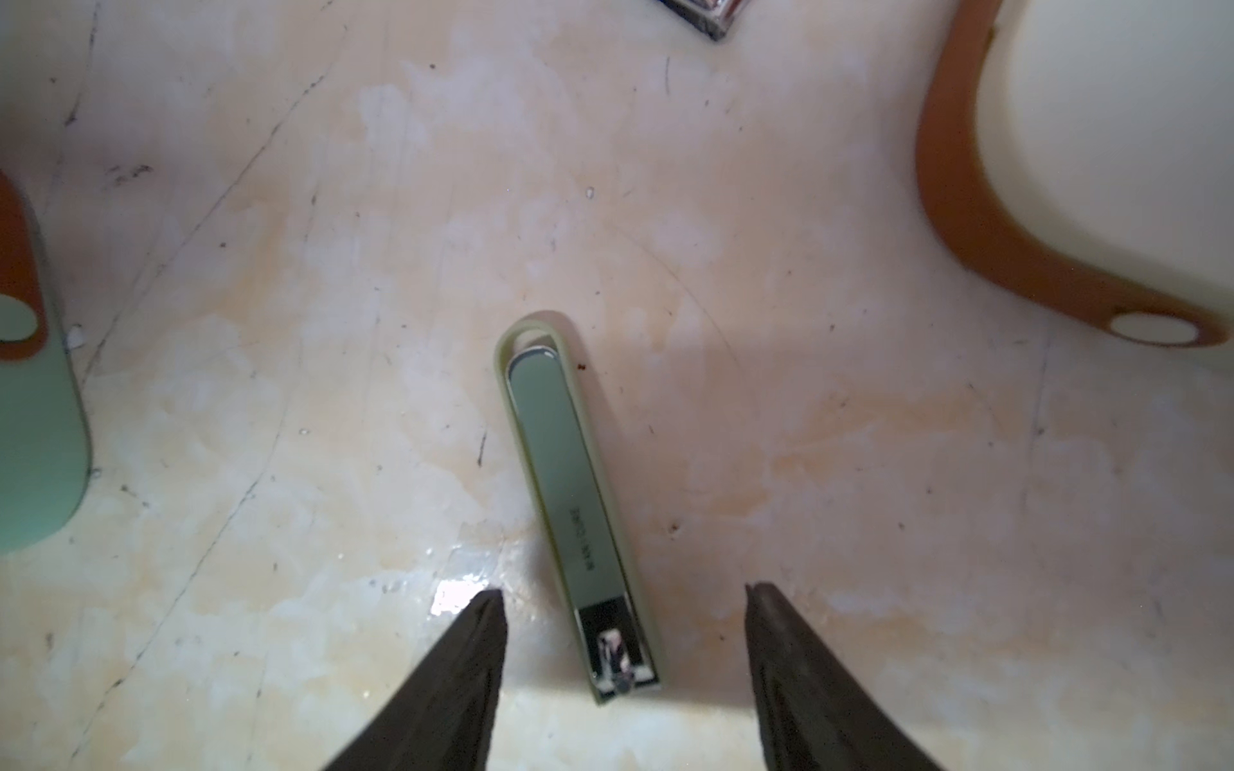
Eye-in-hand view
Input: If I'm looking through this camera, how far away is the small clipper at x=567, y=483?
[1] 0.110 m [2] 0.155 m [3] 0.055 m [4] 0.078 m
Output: [1]
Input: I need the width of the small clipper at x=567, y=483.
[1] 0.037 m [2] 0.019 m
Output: [2]
